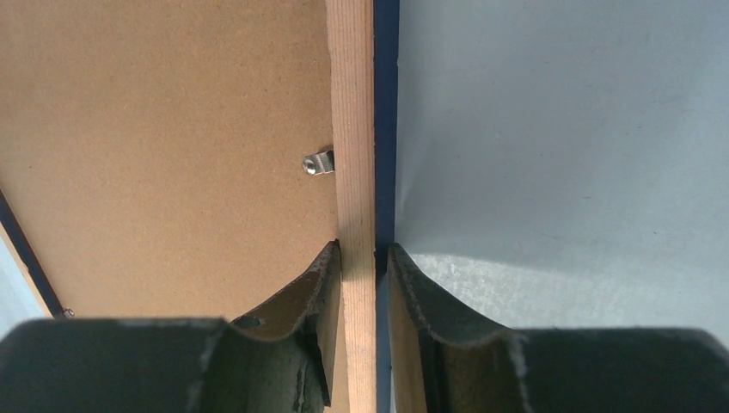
Input: I need to line up with the backing board seen at (172, 129). How far sideways? Use m. Round it.
Output: Roughly 0.09m to the left for the backing board seen at (172, 129).
